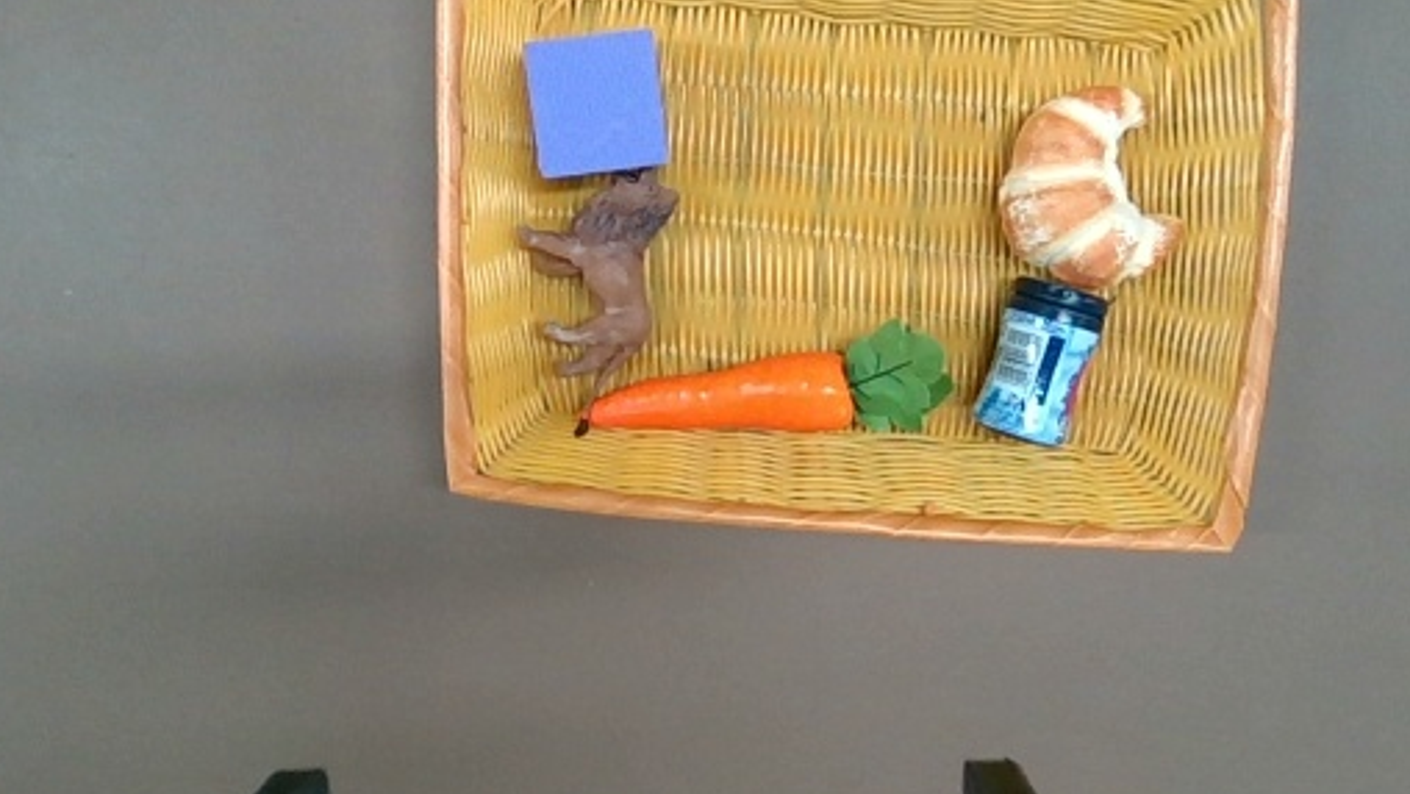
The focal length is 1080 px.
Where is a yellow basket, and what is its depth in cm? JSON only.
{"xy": [800, 26], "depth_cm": 54.2}
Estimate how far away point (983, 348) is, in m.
0.566
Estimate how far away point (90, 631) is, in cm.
59.4
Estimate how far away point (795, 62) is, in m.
0.546
